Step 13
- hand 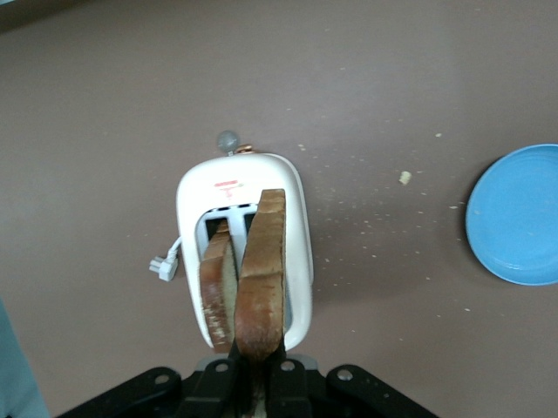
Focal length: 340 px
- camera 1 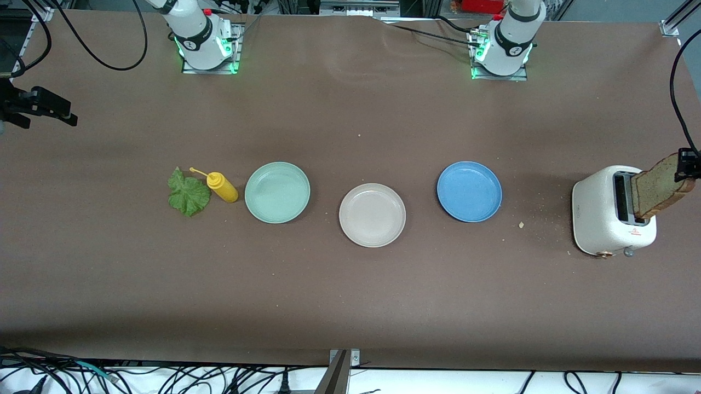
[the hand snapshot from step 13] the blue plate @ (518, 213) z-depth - 0.479 metres.
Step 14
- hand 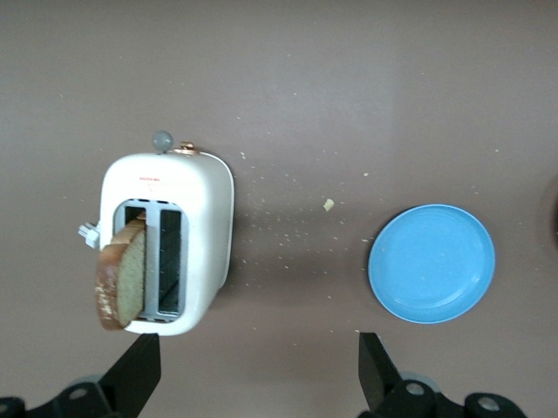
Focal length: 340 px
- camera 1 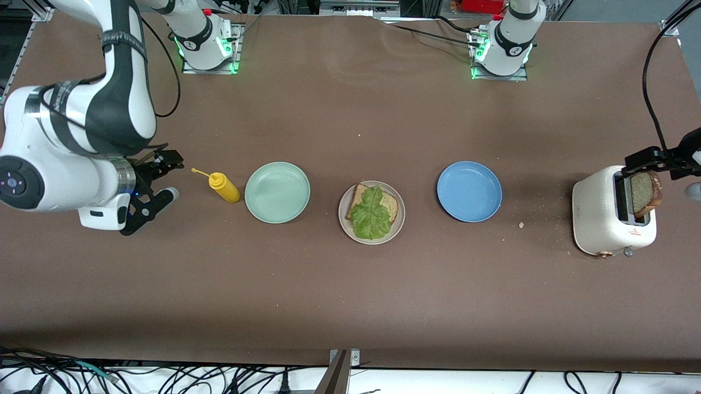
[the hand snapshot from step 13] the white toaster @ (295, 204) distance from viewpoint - 0.351 metres.
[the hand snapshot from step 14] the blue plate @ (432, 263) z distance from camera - 0.548 metres.
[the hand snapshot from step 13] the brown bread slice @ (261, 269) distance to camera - 0.131 metres.
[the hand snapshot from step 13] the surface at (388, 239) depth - 0.501 metres.
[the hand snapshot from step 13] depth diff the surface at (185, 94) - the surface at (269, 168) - 0.145 metres.
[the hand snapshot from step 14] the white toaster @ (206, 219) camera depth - 0.392 metres.
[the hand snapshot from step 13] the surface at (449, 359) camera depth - 0.522 metres.
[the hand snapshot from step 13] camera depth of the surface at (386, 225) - 0.499 metres.
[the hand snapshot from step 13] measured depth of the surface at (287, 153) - 0.492 metres.
